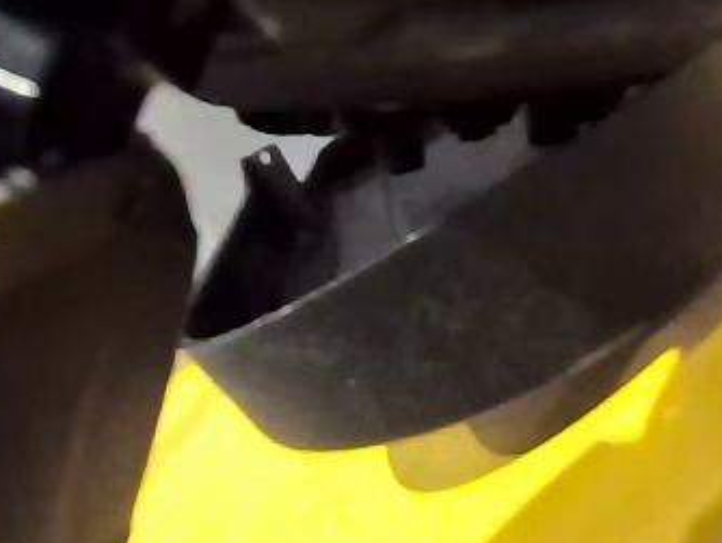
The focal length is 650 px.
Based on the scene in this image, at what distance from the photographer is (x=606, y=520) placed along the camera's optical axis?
12.0 centimetres

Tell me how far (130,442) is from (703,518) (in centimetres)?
9.1

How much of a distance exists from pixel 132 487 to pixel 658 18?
67 mm

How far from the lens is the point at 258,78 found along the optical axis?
6.3cm

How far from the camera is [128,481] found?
2.51 inches

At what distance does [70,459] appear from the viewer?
0.055 metres

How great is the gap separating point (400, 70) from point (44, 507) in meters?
0.049

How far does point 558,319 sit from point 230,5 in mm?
70

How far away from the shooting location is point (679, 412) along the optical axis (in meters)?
0.122

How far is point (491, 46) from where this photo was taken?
0.194ft

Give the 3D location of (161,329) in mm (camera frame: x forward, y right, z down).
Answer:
(59, -18, 5)

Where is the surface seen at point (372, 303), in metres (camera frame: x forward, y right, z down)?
(0.106, 0.002, 0.005)

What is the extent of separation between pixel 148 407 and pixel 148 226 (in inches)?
0.73

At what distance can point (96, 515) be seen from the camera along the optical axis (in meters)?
0.060

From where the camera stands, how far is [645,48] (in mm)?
64

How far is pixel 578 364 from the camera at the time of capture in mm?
105

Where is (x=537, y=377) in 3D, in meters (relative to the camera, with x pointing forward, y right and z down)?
(0.104, 0.028, 0.017)
